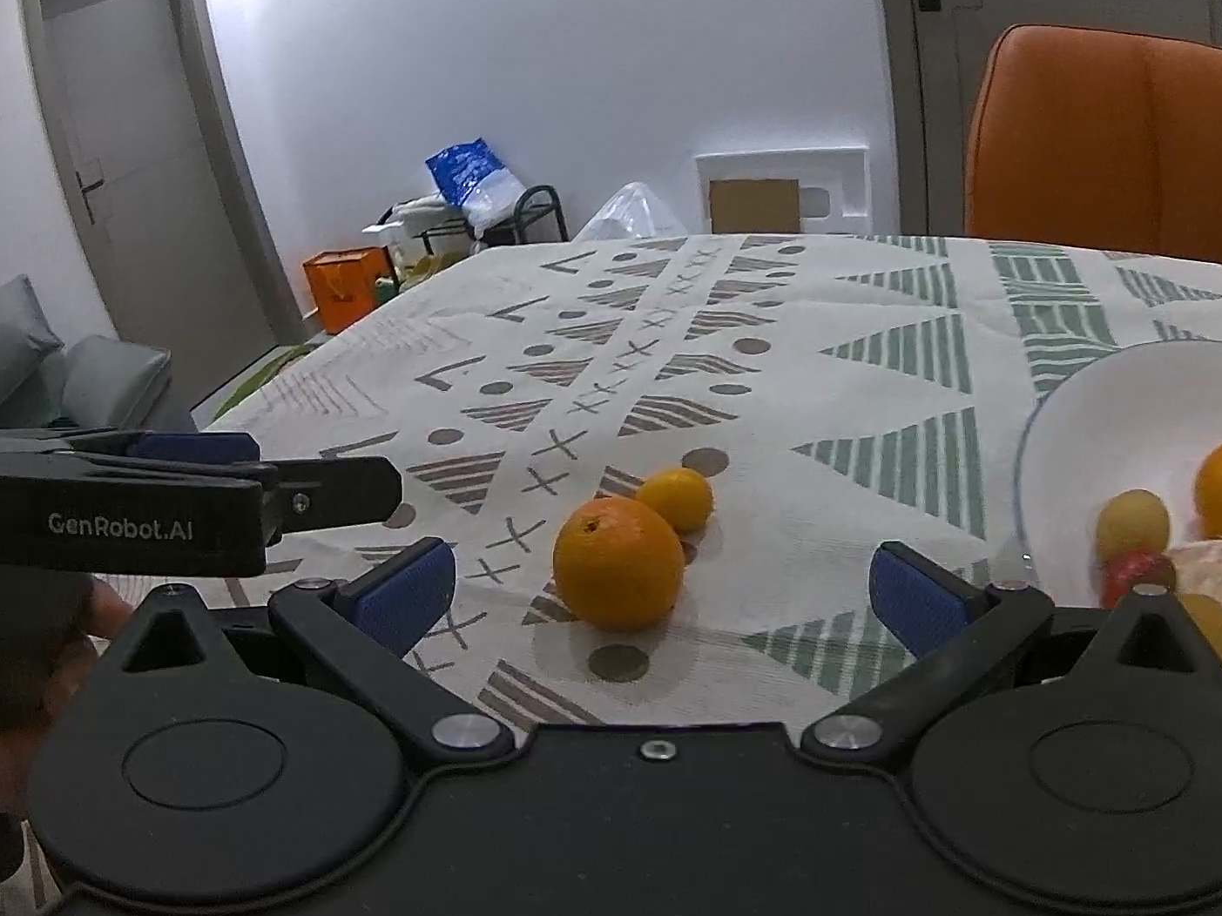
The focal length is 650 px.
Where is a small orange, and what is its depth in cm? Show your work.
Pixel: (679, 500)
Endpoints: (653, 474), (707, 519)
Apparent size = sqrt((707 - 653)**2 + (519 - 474)**2) = 70 px
Real size ~ 2.5 cm
Depth = focal length * real size / apparent size = 650 * 2.5 / 70 = 23.2 cm
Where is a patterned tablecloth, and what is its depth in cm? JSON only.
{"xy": [814, 354], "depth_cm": 31.3}
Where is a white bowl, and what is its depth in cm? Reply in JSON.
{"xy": [1163, 380], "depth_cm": 19.7}
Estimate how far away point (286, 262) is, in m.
2.468
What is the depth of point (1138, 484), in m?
0.185
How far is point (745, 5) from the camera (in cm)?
142.2
